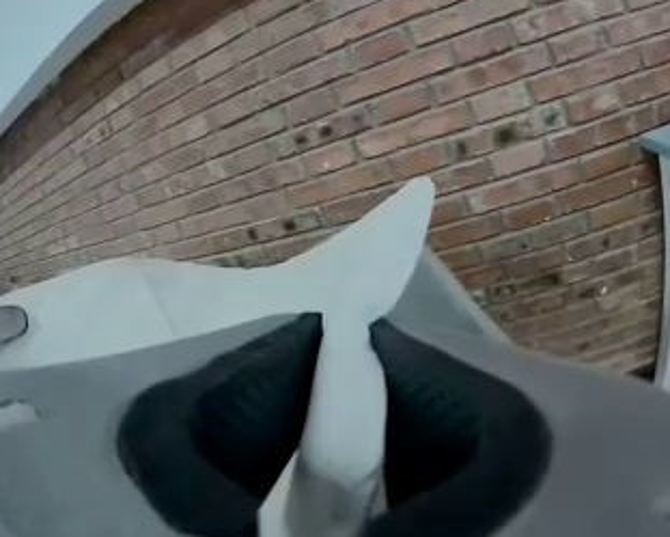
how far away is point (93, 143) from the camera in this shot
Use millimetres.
813

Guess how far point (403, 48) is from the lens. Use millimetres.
497

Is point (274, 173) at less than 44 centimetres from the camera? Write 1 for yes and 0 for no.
0

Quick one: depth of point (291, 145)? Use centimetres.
65.5

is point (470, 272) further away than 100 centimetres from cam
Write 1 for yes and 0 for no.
0

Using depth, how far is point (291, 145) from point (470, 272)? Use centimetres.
48.5

